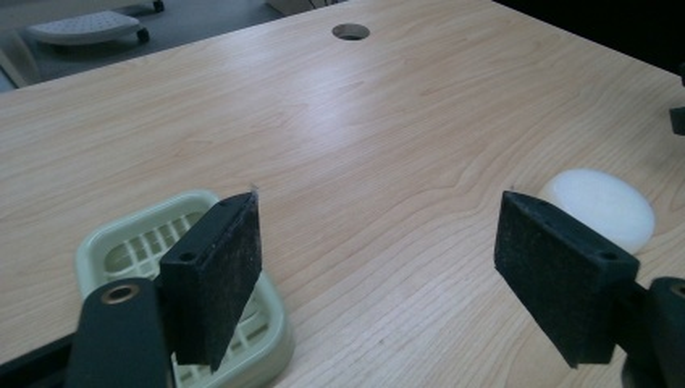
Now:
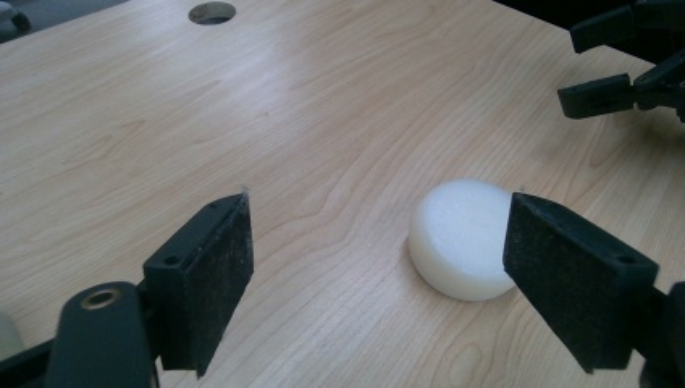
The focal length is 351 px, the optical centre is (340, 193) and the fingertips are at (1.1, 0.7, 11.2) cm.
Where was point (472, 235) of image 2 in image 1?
[599, 208]
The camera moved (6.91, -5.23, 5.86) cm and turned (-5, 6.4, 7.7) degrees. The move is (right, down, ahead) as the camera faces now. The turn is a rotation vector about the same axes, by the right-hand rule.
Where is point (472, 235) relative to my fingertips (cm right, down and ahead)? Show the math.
In image 1: (599, 208)
Lens distortion: small
Corrected for the turn = (599, 208) rotated by (5, -6.4, -7.7) degrees = (542, 147)
Disparity in y = 147 - 235 = -88 px
Pixels from centre = 147 - 193 = -46 px
Depth = (focal length × move down - pixels from centre × move ahead) / disparity = (351 × (-5.23) - (-46) × 5.86) / (-88) = (-1835.73 - (-269.56)) / (-88) = -1566.17 / (-88) = 17.8 cm
Right of the camera = (x - centre x) × depth / focal length = (472 - 340) × 17.8 / 351 = 6.7 cm
Down from the camera = (y - centre y) × depth / focal length = (235 - 193) × 17.8 / 351 = 2.1 cm
From the fingertips = (right, down, depth) - fingertips = (6.7, 2.1, 17.8) - (1.1, 0.7, 11.2) = (5.6, 1.4, 6.6) cm
Would closing now pinch that exact spot? no
